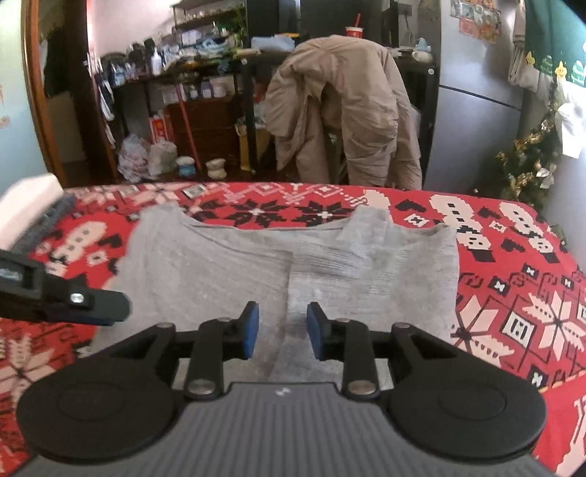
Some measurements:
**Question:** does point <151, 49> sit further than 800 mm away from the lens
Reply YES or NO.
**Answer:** YES

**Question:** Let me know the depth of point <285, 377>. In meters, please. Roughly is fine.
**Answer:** 0.14 m or so.

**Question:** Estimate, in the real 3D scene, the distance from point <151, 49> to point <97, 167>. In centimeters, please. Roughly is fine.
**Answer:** About 126 cm.

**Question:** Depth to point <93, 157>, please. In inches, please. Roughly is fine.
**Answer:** Close to 86 in.

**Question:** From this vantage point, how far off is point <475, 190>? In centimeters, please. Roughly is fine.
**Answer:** About 116 cm from the camera.

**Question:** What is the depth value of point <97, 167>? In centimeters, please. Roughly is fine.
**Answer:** Somewhere near 211 cm.

